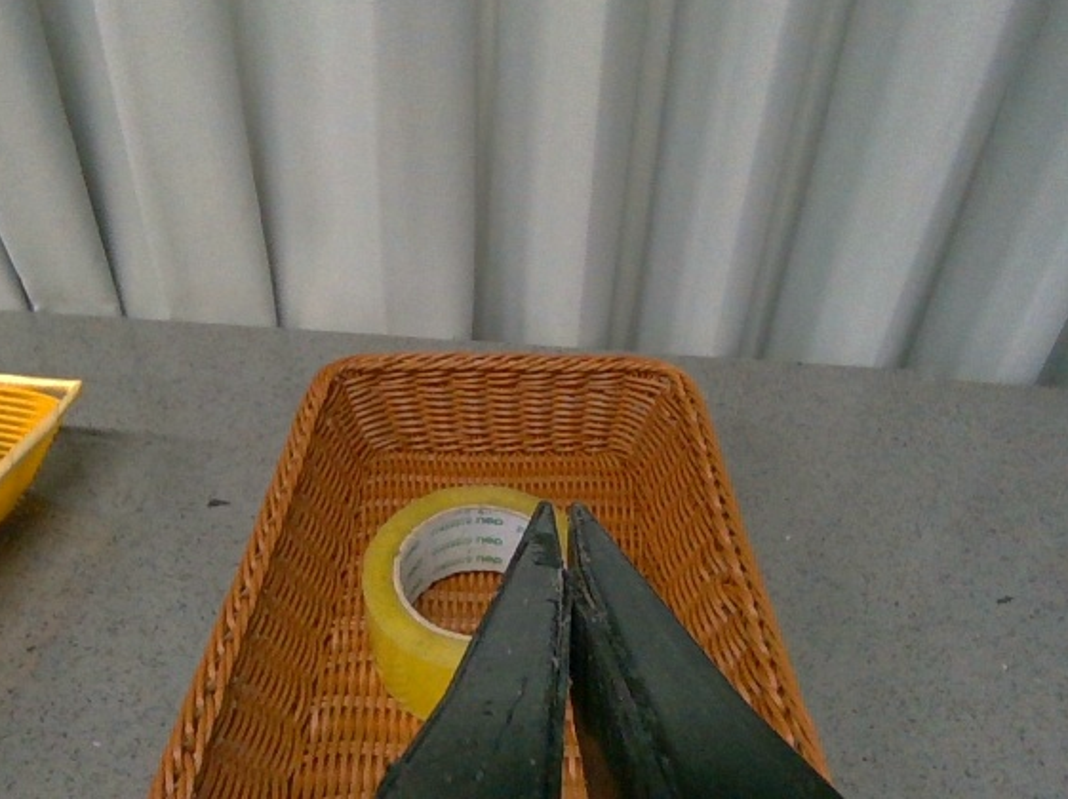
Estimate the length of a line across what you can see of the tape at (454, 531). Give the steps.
Real size ≈ 10.2 cm
Edge pixels: (381, 671), (471, 487)
Apparent size = √((471 - 381)² + (671 - 487)²) = 205 px
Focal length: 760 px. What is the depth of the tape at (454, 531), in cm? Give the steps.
Depth = focal length × real size / apparent size = 760 × 10.2 / 205 = 37.8 cm
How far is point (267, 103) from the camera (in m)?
0.569
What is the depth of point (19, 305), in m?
0.689
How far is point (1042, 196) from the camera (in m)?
0.553
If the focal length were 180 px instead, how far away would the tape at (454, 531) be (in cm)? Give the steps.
Depth = focal length × real size / apparent size = 180 × 10.2 / 205 = 9.0 cm
